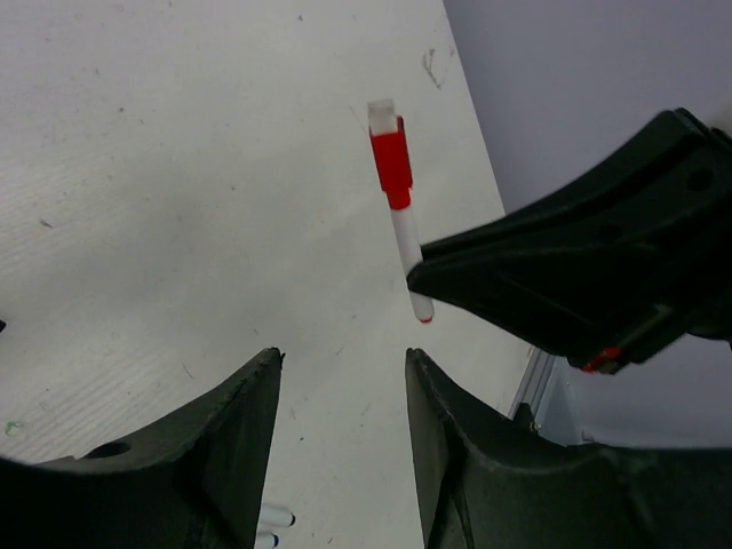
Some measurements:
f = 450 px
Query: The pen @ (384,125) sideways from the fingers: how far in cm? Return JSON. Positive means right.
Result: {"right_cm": 1.3}
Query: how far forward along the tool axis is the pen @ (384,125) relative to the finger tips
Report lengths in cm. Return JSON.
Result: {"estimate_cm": 6.0}
